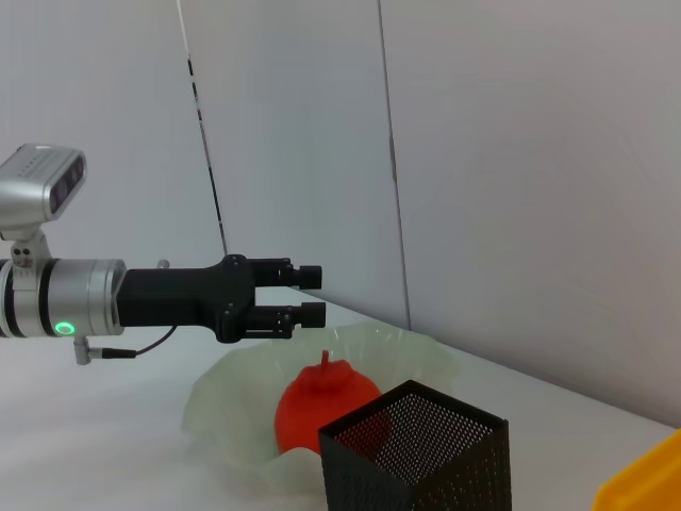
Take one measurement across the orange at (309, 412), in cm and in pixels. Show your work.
True size ≈ 8.0 cm
Edge pixels: (278, 443), (354, 369)
Apparent size = sqrt((354 - 278)^2 + (443 - 369)^2) = 106 px
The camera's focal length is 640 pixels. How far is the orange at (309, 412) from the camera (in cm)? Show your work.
Depth = focal length * true size / apparent size = 640 * 8.0 / 106 = 48.3 cm
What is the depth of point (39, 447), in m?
0.573
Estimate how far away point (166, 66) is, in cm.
92.8
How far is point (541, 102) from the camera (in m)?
0.525
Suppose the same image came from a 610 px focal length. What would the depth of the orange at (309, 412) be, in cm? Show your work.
Depth = focal length * true size / apparent size = 610 * 8.0 / 106 = 46.0 cm
